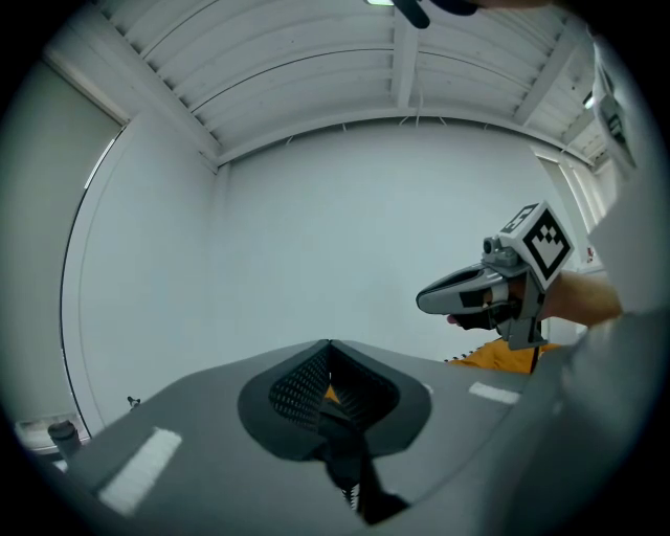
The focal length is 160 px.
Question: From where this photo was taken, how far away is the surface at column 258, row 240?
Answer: 120.6 cm.

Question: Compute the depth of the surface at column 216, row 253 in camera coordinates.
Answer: 120.8 cm.

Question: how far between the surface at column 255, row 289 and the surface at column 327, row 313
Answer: 57.4 cm.

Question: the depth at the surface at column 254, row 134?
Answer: 124.6 cm.

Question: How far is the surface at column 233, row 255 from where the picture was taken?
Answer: 121.0 cm.

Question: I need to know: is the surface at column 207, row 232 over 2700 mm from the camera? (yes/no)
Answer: No.

